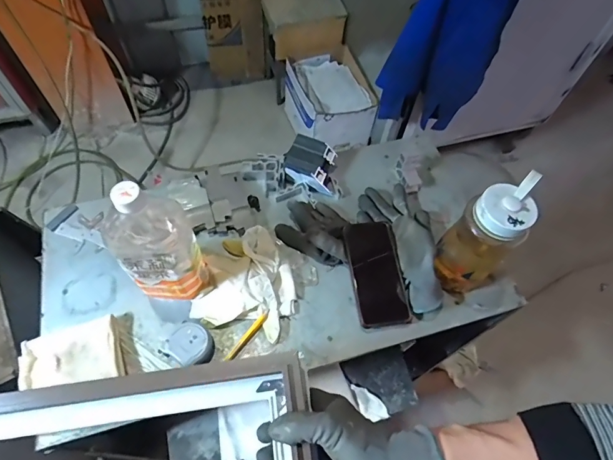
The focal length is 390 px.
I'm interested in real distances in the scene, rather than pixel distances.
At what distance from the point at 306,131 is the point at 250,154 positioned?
0.410 meters

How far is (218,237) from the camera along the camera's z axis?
2.100 feet

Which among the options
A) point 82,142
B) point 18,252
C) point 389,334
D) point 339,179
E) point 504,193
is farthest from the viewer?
point 82,142

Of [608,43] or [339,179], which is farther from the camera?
[608,43]

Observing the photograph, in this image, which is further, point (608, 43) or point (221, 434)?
point (608, 43)

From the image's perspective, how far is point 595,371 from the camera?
62.75 inches

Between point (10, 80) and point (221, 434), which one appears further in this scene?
point (10, 80)

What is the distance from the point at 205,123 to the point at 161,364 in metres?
1.669

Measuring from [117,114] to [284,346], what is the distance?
1.768 metres

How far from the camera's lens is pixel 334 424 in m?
0.384

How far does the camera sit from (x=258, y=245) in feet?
2.021

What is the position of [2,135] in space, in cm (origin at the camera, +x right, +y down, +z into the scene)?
(-144.1, -44.9, 187.1)

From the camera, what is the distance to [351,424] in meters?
0.390

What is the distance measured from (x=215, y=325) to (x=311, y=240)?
18.9 centimetres

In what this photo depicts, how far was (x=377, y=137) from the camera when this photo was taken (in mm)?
1923

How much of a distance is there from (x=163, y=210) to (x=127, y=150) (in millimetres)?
1770

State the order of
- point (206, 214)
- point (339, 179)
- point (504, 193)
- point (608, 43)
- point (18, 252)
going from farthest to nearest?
point (608, 43), point (18, 252), point (339, 179), point (206, 214), point (504, 193)

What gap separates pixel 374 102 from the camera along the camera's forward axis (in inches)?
69.56

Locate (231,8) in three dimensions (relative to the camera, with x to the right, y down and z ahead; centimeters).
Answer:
(-38.0, -111.9, 199.4)

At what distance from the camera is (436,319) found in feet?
1.955

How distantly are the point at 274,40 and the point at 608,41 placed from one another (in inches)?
55.81

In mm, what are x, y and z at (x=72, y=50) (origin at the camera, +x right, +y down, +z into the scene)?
(-942, -723, 1589)

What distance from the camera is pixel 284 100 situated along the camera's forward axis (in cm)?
209.8
